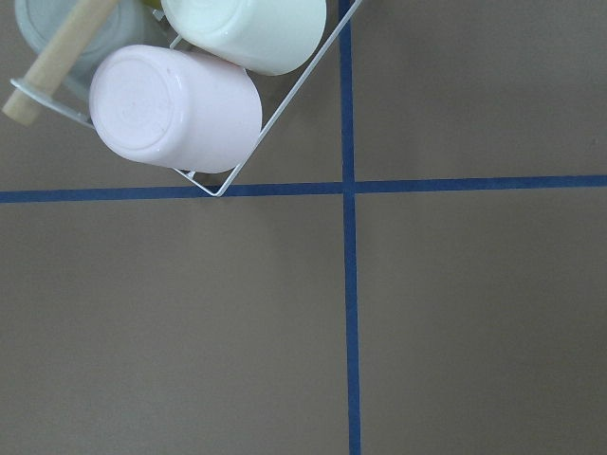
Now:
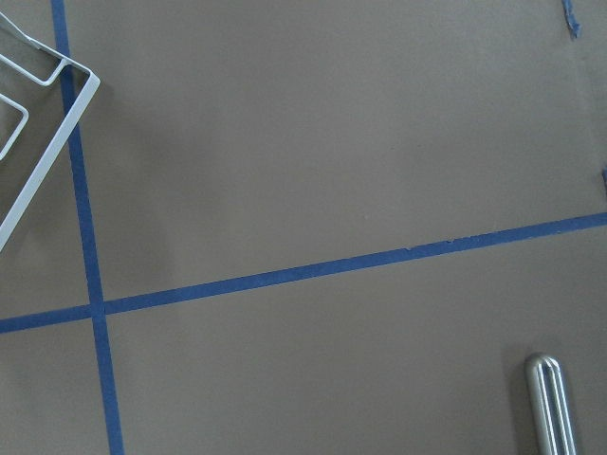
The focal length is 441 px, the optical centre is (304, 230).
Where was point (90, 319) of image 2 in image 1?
[341, 195]
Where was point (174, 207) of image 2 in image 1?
[426, 107]
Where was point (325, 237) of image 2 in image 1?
[557, 154]
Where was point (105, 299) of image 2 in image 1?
[356, 179]
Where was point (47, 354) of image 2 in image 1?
[303, 219]
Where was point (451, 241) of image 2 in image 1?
out of view
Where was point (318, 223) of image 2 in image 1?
[552, 140]
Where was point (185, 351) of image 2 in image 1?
[419, 234]
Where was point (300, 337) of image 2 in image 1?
[520, 238]
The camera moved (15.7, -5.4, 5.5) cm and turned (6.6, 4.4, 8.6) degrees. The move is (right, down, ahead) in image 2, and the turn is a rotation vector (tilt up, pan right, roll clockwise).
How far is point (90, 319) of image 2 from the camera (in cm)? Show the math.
Match in image 1: (341, 195)
Lens distortion: small
With the camera's turn undone = (341, 195) rotated by (-6.6, -4.4, -8.6) degrees = (305, 243)
Parallax in x = 305 - 90 = 215 px
Pixels from centre = 305 - 304 = 1 px
Depth = (focal length * move right - pixels from centre * move ahead) / parallax = (441 * 15.7 - 1 * 5.5) / 215 = (6923.7 - 5.5) / 215 = 6918.2 / 215 = 32.2 cm
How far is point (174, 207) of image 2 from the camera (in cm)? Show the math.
Match in image 1: (426, 107)
Lens distortion: small
With the camera's turn undone = (426, 107) rotated by (-6.6, -4.4, -8.6) degrees = (373, 148)
Parallax in x = 373 - 174 = 199 px
Pixels from centre = 373 - 304 = 69 px
Depth = (focal length * move right - pixels from centre * move ahead) / parallax = (441 * 15.7 - 69 * 5.5) / 199 = (6923.7 - 379.5) / 199 = 6544.2 / 199 = 32.9 cm
